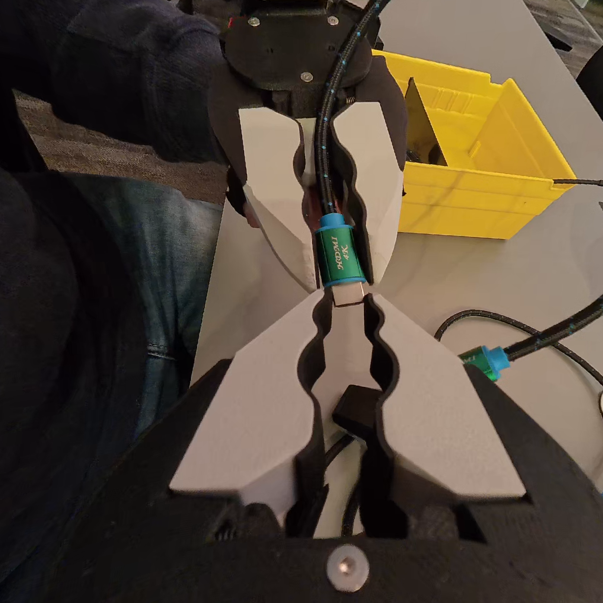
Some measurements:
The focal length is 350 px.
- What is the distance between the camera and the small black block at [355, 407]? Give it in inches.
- ~10.7in.
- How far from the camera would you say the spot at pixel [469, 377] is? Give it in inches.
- ~3.3in.
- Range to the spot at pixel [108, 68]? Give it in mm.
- ~280mm.
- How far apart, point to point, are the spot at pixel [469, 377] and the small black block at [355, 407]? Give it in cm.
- ~19.9cm.
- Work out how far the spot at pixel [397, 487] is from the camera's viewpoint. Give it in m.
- ~0.067m.
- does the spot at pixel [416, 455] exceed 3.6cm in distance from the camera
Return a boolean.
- True
